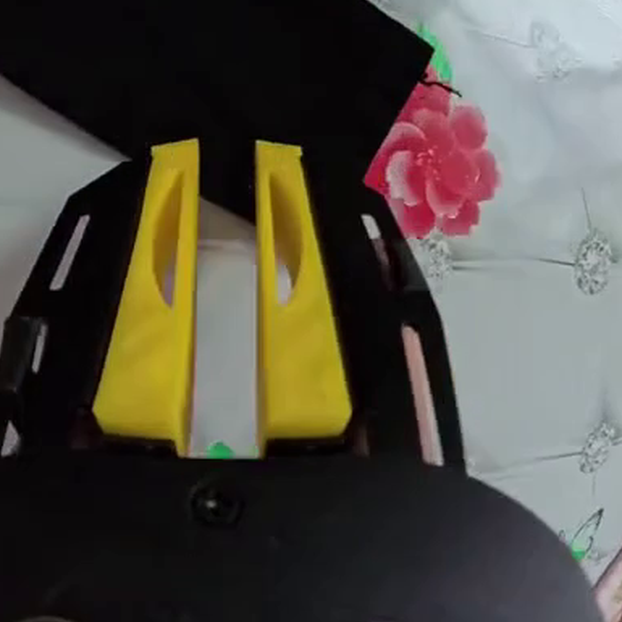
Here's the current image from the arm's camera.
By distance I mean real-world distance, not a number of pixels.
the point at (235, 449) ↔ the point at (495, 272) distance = 14.9 centimeters
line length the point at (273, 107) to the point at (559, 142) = 16.2 centimeters
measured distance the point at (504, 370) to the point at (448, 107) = 13.7 centimeters
